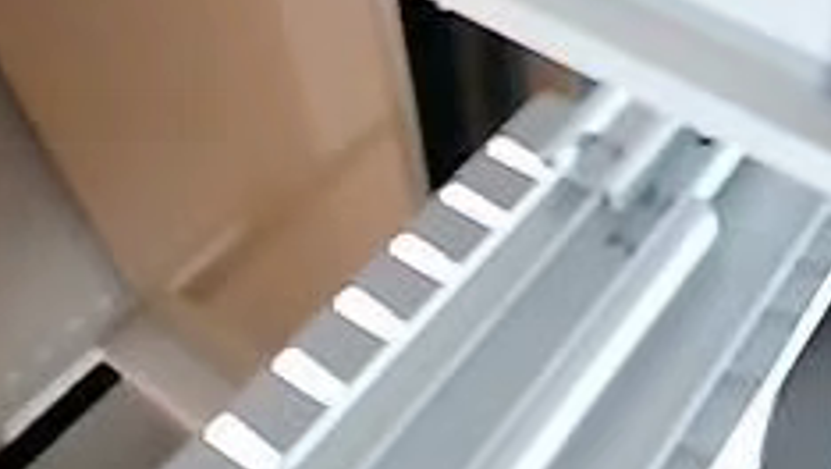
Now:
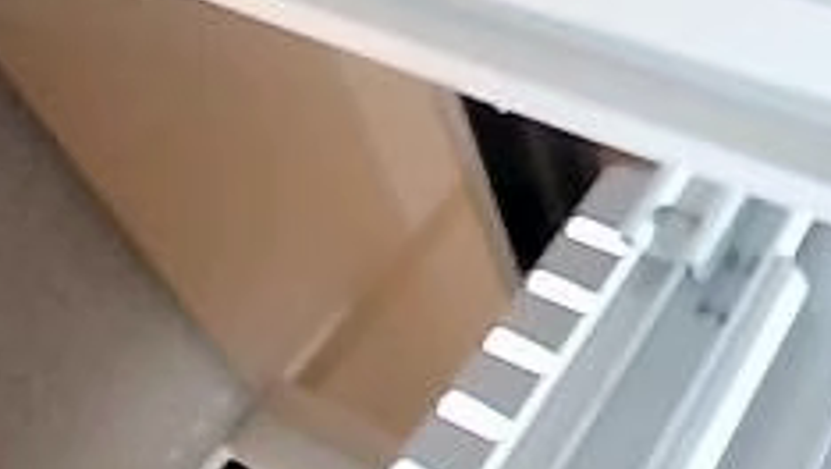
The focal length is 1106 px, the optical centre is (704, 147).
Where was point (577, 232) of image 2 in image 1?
[496, 151]
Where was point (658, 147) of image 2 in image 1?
[603, 65]
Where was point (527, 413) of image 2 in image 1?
[421, 318]
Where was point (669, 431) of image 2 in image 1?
[565, 350]
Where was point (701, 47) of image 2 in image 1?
out of view
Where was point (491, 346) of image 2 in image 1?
[396, 250]
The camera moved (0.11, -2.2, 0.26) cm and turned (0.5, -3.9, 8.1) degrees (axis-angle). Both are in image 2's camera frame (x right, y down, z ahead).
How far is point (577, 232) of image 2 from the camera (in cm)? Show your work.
Same point in image 1: (496, 151)
Lens distortion: small
Without the rotation = (496, 151) rotated by (-0.5, 3.9, -8.1) degrees = (576, 184)
Shift in y = 184 - 232 = -48 px
Pixels from centre = 184 - 147 = 37 px
Depth = (focal length * move down - pixels from centre * move ahead) / shift = (1106 * (-2.2) - 37 * 0.26) / (-48) = (-2433.2 - 9.62) / (-48) = -2442.82 / (-48) = 50.9 cm
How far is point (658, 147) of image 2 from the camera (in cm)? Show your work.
Same point in image 1: (603, 65)
Lens distortion: small
Without the rotation = (603, 65) rotated by (-0.5, 3.9, -8.1) degrees = (669, 85)
Shift in y = 85 - 147 = -62 px
Pixels from centre = 85 - 147 = -62 px
Depth = (focal length * move down - pixels from centre * move ahead) / shift = (1106 * (-2.2) - (-62) * 0.26) / (-62) = (-2433.2 - (-16.12)) / (-62) = -2417.08 / (-62) = 39.0 cm
